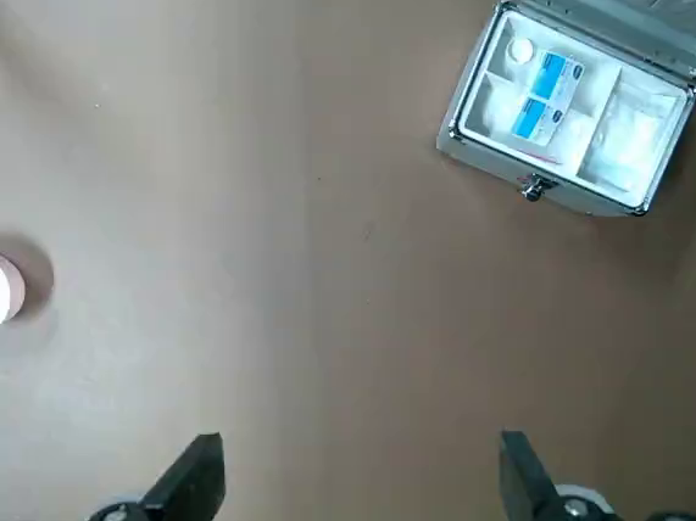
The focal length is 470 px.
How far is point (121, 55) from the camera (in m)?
0.61
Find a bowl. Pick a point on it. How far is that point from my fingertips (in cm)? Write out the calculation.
Where the fingertips would meet: pixel (365, 437), depth ≈ 15.6 cm
Bowl: pixel (10, 290), depth ≈ 59.4 cm
Ahead = object depth − fingertip depth = 59.4 − 15.6 = 43.8 cm
Right of the fingertips ≈ -47.6 cm
Down from the fingertips ≈ -3.2 cm
Total distance = √(ahead² + right² + down²) = √(43.8² + (-47.6)² + (-3.2)²) = 64.8 cm
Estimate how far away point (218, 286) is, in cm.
64.3
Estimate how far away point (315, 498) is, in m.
0.68
